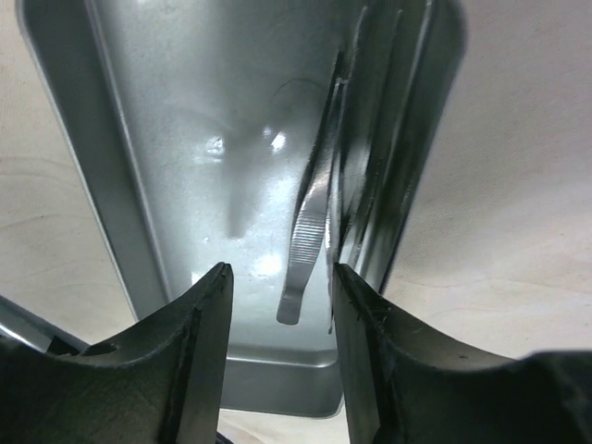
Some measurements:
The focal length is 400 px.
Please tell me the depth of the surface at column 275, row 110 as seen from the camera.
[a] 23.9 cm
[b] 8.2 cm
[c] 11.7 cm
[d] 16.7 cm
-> c
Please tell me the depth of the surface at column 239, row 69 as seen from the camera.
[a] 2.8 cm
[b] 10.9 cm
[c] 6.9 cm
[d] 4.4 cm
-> b
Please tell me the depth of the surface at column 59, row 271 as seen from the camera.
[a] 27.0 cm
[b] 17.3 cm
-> b
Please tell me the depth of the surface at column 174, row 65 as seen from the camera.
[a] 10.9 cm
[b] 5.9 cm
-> a
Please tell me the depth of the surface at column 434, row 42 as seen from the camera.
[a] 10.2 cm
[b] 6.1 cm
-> a
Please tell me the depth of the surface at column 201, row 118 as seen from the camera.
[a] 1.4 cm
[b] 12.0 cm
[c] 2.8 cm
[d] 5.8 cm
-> b
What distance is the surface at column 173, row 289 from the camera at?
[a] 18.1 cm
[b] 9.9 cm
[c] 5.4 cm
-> a
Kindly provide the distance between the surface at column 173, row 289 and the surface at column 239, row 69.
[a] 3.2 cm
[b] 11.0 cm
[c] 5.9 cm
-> b
